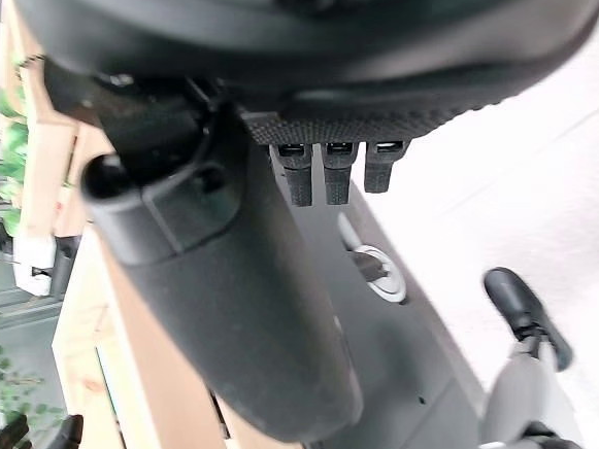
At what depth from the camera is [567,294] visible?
51.6 cm

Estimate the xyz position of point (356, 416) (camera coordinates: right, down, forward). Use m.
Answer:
(0.019, 0.063, 0.099)

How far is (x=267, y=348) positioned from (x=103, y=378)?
0.735 meters

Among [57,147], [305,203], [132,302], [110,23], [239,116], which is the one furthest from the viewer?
[57,147]

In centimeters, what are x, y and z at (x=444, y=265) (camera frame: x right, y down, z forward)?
(30.0, 8.4, 63.5)

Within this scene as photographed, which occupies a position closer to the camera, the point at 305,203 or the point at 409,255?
the point at 305,203

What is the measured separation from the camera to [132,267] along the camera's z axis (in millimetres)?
65

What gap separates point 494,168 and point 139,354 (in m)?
0.632

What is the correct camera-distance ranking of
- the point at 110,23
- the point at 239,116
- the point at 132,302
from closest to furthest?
the point at 110,23
the point at 239,116
the point at 132,302

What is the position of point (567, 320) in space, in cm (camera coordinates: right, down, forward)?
(45.5, 16.4, 51.6)

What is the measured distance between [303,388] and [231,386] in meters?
0.019

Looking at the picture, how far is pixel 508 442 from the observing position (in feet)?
0.960

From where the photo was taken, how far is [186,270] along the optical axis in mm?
65

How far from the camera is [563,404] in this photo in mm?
373

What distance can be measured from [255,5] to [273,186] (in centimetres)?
3.6

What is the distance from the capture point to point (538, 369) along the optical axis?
1.331ft

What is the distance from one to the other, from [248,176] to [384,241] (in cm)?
68.7

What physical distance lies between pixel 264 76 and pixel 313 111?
0.014 meters

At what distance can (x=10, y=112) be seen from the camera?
75.9 cm

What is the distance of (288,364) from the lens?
7.9cm

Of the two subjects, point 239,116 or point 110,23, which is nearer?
point 110,23

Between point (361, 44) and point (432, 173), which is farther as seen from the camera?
point (432, 173)

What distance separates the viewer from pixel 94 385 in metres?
0.609
